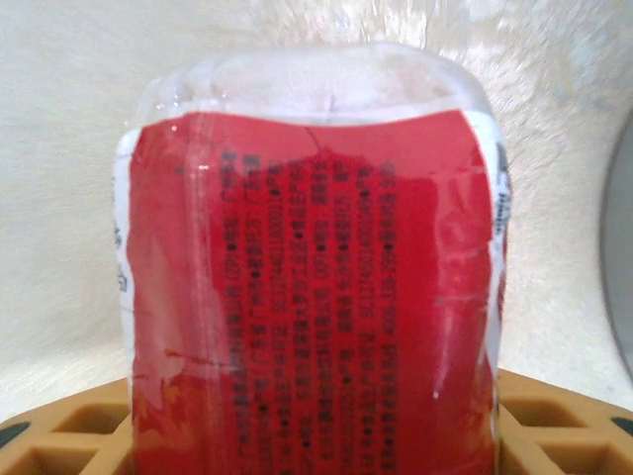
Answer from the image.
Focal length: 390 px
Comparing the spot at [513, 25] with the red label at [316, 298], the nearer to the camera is the red label at [316, 298].
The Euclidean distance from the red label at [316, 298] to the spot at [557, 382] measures 13.6 centimetres.
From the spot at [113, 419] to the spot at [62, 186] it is 8.3 centimetres.
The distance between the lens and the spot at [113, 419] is 6.6 centimetres.
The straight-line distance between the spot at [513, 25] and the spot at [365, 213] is 14.1 centimetres.
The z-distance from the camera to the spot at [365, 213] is 5.3 centimetres.
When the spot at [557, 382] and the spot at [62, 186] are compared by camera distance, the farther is the spot at [557, 382].
